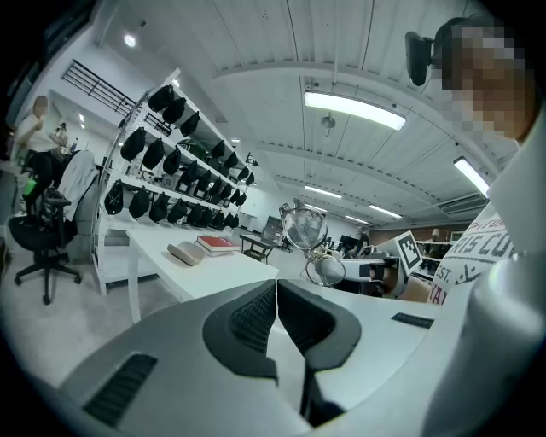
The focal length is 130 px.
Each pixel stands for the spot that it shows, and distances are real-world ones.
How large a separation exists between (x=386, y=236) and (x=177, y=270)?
18.306 feet

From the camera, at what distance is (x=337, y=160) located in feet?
8.214

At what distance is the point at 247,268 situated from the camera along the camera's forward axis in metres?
0.713

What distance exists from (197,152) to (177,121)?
45.9 centimetres

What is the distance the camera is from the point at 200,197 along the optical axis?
5.222ft

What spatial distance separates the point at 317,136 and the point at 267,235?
370.0cm

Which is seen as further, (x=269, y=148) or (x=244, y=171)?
(x=269, y=148)

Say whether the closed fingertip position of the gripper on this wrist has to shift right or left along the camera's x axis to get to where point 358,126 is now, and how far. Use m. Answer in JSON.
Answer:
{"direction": "right", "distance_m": 1.296}

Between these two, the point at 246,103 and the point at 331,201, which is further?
the point at 331,201

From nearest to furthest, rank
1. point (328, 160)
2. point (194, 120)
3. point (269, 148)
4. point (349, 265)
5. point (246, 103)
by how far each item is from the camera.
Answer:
point (349, 265) → point (194, 120) → point (246, 103) → point (328, 160) → point (269, 148)

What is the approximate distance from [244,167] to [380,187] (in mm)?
3356

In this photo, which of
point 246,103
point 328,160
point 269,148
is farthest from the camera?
point 269,148

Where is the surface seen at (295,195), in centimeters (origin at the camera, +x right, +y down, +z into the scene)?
(76.7, -76.8, 441.0)

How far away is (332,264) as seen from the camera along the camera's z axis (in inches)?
6.63

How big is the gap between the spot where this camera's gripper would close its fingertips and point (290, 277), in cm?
283.9

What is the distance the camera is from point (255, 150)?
313.6 centimetres

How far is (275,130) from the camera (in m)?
2.376

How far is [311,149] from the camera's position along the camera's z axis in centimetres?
262.3

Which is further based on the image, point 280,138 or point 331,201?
point 331,201

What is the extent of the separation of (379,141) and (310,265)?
2538mm

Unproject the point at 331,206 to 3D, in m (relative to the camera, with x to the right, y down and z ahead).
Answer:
(1.954, -0.369, 4.133)

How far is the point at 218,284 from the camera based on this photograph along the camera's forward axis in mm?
455

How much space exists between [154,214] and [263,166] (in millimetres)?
3372

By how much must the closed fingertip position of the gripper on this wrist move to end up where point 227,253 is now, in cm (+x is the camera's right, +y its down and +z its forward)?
(-31.2, 18.4, 69.6)

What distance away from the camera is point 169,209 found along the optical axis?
113.6 cm

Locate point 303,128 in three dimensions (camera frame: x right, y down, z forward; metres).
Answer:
(0.549, -1.640, 2.080)

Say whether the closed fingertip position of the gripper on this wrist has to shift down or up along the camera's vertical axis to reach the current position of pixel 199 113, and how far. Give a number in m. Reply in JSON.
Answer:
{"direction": "up", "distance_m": 1.035}
